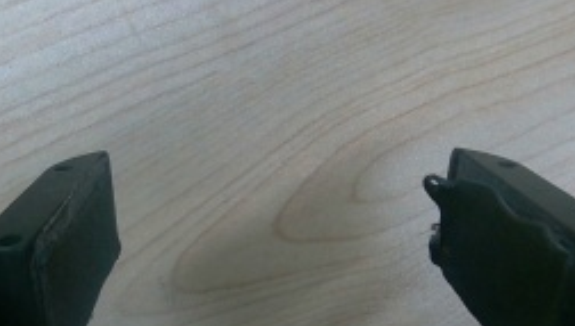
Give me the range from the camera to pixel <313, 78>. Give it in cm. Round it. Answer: The camera is 13 cm from pixel <313, 78>.
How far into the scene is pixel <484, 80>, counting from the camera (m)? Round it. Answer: Roughly 0.13 m.
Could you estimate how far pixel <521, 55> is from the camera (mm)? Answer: The camera is 136 mm from pixel <521, 55>.
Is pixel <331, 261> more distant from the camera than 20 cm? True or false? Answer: false
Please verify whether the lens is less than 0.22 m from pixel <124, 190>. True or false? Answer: true
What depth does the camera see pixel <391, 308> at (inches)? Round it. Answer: I'd say 5 in.
